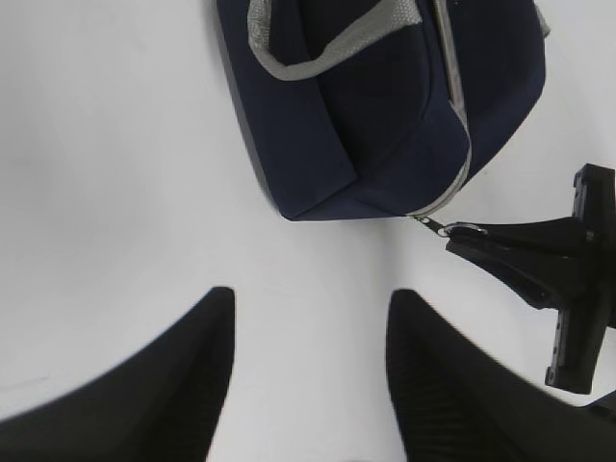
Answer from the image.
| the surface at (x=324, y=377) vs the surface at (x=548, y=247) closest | The surface at (x=548, y=247). |
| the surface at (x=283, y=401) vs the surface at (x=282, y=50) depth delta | 0.06 m. |
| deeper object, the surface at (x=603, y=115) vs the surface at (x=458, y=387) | The surface at (x=603, y=115). |
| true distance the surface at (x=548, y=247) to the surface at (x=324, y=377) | 0.21 m. |
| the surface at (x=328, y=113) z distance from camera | 0.31 m. |
